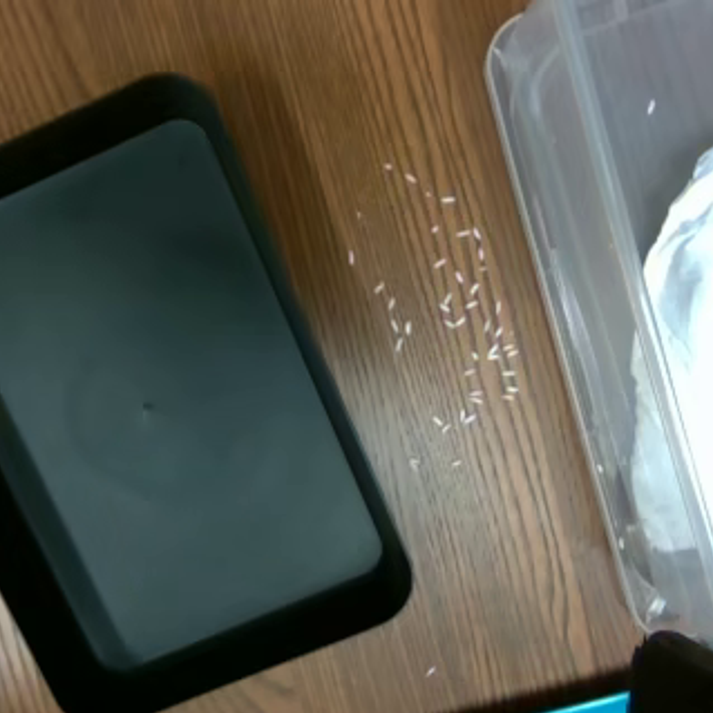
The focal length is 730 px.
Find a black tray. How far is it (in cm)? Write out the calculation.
Pixel: (65, 282)
Opposite edges: (6, 146), (250, 671)
Span in the image = sqrt((250 - 6)^2 + (671 - 146)^2) = 579 px
Actual span ≈ 28.5 cm
Depth = focal length * actual span / span in the image = 730 * 28.5 / 579 = 35.9 cm
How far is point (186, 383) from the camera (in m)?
0.371
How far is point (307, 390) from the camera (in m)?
0.369
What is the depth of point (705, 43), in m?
0.338
